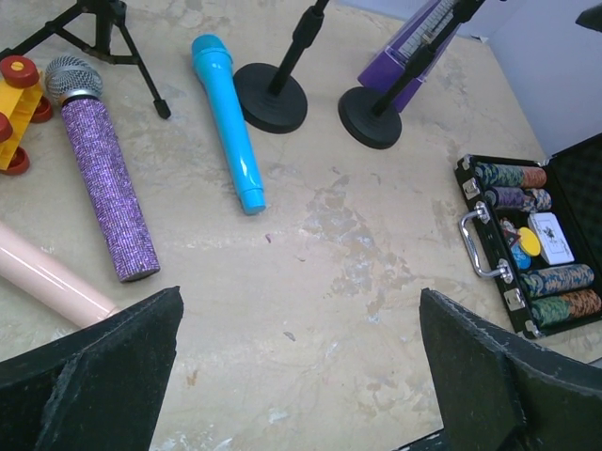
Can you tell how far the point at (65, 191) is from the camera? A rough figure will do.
400 mm

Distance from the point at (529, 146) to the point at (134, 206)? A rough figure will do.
779 mm

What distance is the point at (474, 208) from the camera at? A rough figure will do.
616 mm

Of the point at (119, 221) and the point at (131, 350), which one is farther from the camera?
the point at (119, 221)

